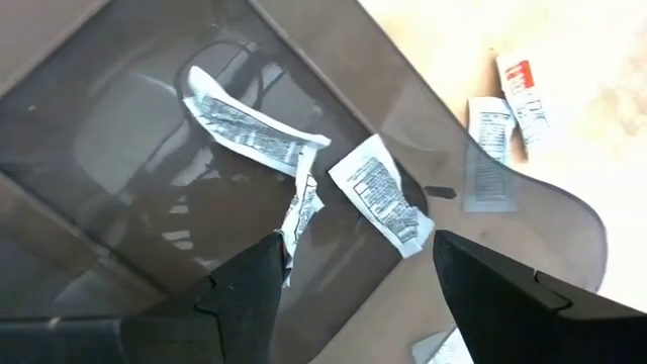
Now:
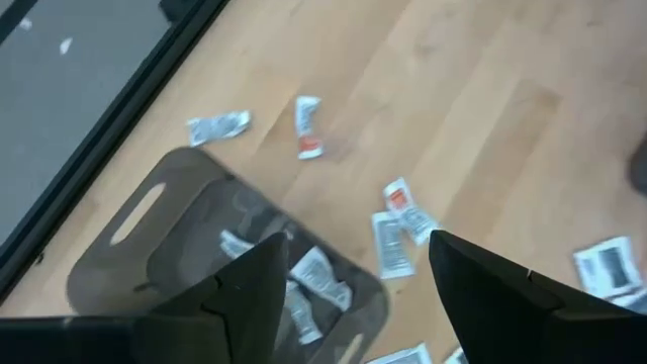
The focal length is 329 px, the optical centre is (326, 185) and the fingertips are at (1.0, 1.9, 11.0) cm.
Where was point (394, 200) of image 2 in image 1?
[511, 79]
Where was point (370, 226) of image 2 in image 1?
[466, 119]
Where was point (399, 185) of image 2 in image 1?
[524, 56]
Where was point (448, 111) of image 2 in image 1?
out of view
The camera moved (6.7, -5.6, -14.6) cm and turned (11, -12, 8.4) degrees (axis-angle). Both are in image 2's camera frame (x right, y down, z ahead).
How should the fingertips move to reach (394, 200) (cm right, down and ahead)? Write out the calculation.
In image 1: (511, 79)
Lens distortion: small
With the camera's turn undone = (511, 79) rotated by (-11, 12, -8.4) degrees = (586, 102)
Disparity in x = 586 - 394 = 192 px
Pixels from centre = 586 - 326 = 260 px
Depth = (focal length · move right - pixels from centre · move ahead) / disparity = (329 · 6.7 - 260 · (-14.6)) / 192 = (2204.3 - (-3796)) / 192 = 6000.3 / 192 = 31.3 cm
Right of the camera = (x - centre x) · depth / focal length = (394 - 326) · 31.3 / 329 = 6.5 cm
Down from the camera = (y - centre y) · depth / focal length = (200 - 185) · 31.3 / 329 = 1.4 cm
Offset = (right, down, depth) - fingertips = (6.5, 1.4, 31.3) - (1.0, 1.9, 11.0) = (5.5, -0.5, 20.3) cm
Between the fingers? no
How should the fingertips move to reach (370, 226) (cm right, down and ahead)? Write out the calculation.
In image 1: (466, 119)
Lens distortion: small
With the camera's turn undone = (466, 119) rotated by (-11, 12, -8.4) degrees = (543, 152)
Disparity in x = 543 - 370 = 173 px
Pixels from centre = 543 - 326 = 217 px
Depth = (focal length · move right - pixels from centre · move ahead) / disparity = (329 · 6.7 - 217 · (-14.6)) / 173 = (2204.3 - (-3168.2)) / 173 = 5372.5 / 173 = 31.1 cm
Right of the camera = (x - centre x) · depth / focal length = (370 - 326) · 31.1 / 329 = 4.2 cm
Down from the camera = (y - centre y) · depth / focal length = (226 - 185) · 31.1 / 329 = 3.9 cm
Offset = (right, down, depth) - fingertips = (4.2, 3.9, 31.1) - (1.0, 1.9, 11.0) = (3.2, 2.0, 20.1) cm
Between the fingers? no
